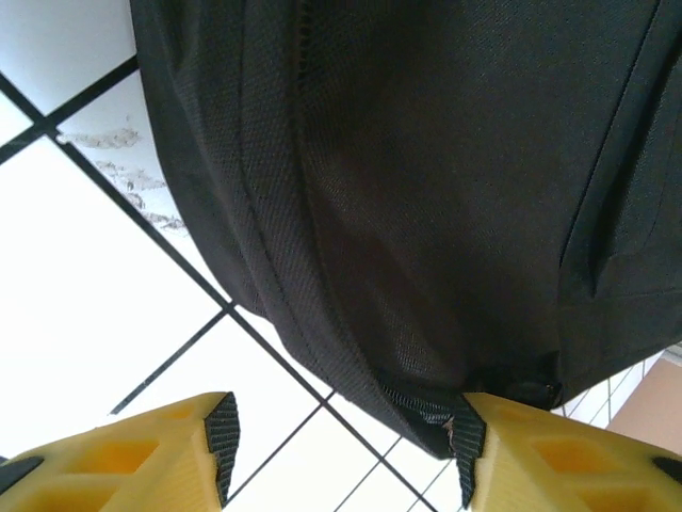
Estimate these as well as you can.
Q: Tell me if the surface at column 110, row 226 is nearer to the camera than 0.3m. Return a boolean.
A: true
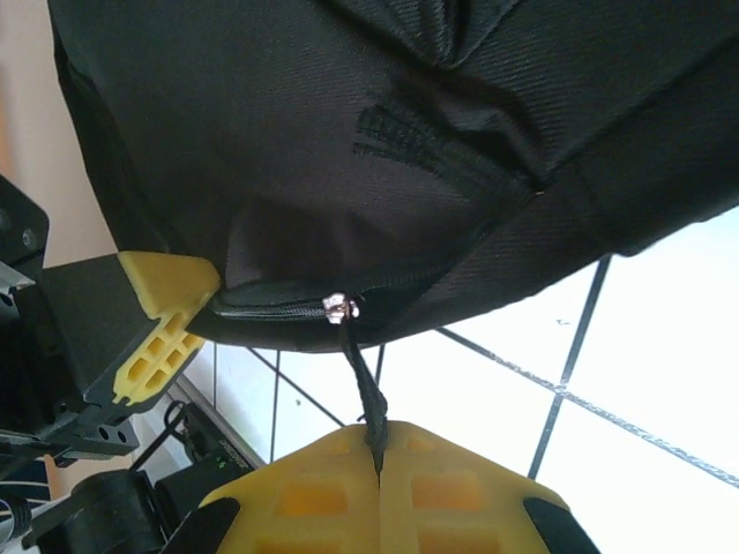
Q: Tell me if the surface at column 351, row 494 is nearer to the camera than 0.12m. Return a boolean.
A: true
